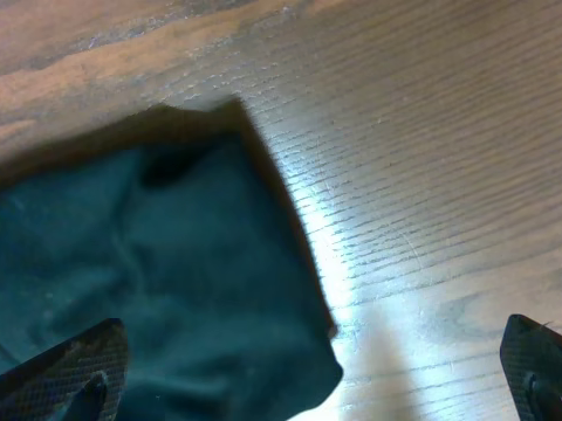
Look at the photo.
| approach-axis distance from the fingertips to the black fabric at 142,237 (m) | 0.099 |
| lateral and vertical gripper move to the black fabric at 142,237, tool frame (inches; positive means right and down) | [-3.5, 0.9] |
